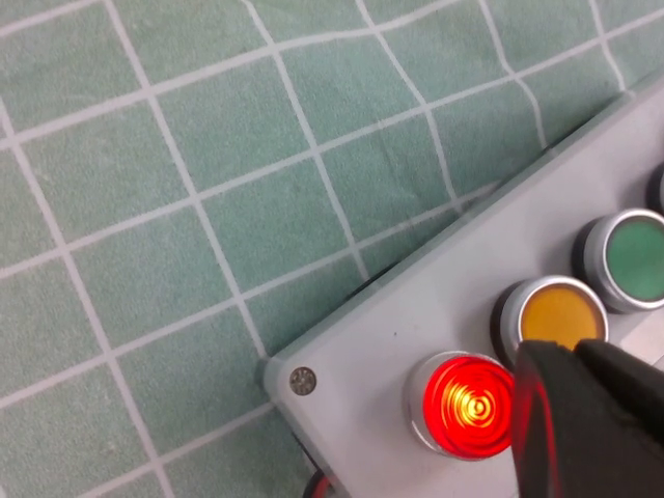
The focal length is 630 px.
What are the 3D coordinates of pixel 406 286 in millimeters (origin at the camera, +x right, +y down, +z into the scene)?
(21, 8, 166)

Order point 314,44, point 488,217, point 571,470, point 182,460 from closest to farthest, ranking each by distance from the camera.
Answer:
point 571,470
point 488,217
point 182,460
point 314,44

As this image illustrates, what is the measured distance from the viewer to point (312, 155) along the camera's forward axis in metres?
0.23

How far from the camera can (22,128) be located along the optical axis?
217 mm

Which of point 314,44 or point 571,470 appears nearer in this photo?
point 571,470

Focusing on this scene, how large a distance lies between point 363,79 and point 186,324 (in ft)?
0.37

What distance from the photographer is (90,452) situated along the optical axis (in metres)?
0.21

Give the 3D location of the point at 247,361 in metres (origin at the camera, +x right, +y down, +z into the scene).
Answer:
(-0.027, 0.037, 0.220)

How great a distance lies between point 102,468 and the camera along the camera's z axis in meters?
0.21

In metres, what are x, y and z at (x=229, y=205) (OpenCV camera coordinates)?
(-0.034, -0.019, 0.227)

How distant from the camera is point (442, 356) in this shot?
6.21 inches

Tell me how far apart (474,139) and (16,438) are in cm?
19.4

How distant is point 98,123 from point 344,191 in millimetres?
91

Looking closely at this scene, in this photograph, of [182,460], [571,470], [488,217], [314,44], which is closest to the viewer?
[571,470]

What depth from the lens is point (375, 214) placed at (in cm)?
23.6

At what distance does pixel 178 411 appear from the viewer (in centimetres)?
21.4

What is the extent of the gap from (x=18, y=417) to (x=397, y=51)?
7.44 inches

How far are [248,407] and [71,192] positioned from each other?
96 millimetres

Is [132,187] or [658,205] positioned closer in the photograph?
[658,205]

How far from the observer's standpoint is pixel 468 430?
0.480 feet

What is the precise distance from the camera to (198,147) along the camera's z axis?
227 millimetres

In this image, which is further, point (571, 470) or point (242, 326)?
point (242, 326)

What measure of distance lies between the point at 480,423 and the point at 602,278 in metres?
0.05
